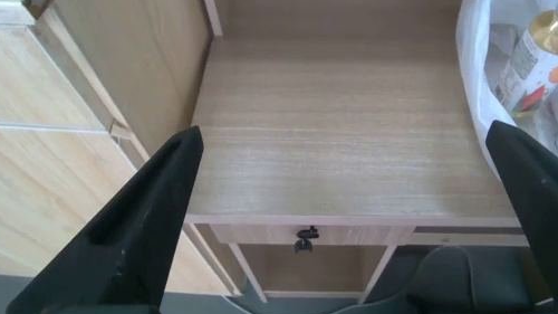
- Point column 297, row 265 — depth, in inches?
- 39.1 in
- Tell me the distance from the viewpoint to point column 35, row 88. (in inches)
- 13.4 in
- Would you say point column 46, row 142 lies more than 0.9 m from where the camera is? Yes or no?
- no
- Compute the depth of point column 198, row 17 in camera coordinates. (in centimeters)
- 57.3 cm
